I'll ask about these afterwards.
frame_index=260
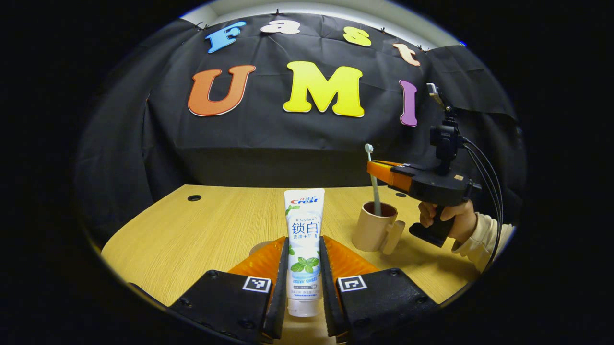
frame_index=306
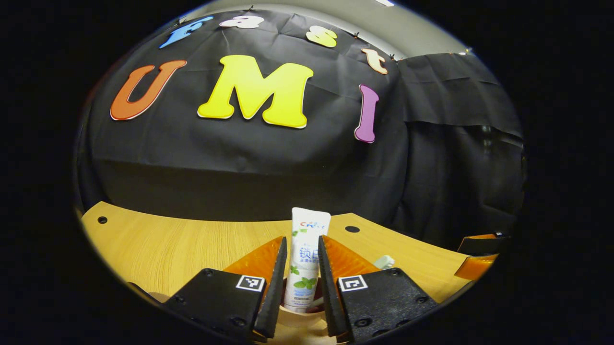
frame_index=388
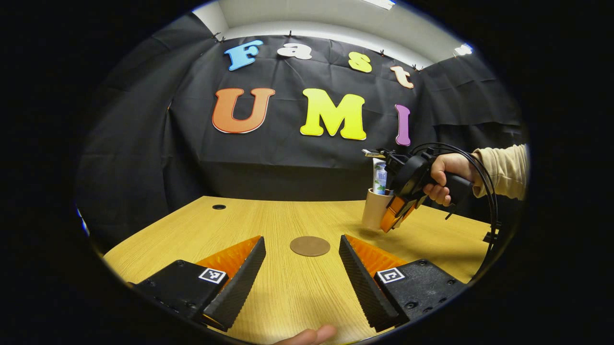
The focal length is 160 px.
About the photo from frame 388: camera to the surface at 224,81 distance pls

578 mm

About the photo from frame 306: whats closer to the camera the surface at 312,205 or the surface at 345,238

the surface at 345,238

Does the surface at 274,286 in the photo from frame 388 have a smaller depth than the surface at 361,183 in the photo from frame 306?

yes

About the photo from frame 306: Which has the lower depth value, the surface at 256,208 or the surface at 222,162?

the surface at 222,162

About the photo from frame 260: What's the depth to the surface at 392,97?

608 mm

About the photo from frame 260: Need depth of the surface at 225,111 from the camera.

499 mm

